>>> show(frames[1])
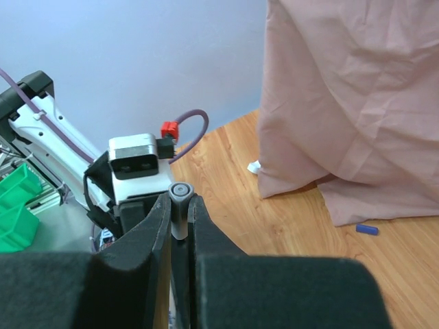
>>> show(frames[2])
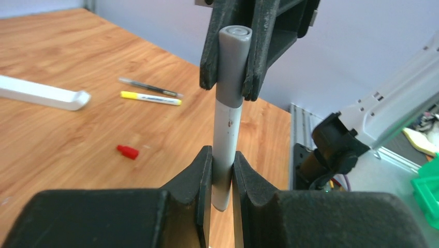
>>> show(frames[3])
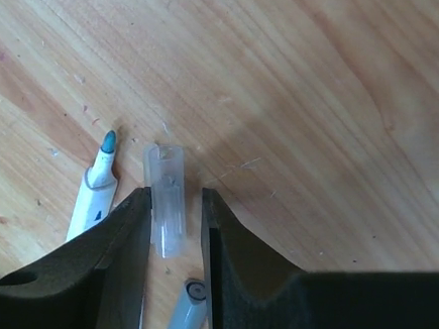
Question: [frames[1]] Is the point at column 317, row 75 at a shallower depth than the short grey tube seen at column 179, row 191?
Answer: No.

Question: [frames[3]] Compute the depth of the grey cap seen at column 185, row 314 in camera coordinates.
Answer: That's 168 millimetres.

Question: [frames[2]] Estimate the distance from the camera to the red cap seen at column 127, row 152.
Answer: 349 millimetres, roughly.

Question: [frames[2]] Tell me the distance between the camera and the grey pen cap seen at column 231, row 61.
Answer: 83 millimetres or so.

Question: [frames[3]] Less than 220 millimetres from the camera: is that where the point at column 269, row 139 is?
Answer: Yes.

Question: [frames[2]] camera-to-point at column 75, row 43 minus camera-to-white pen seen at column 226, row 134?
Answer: 419 millimetres more distance.

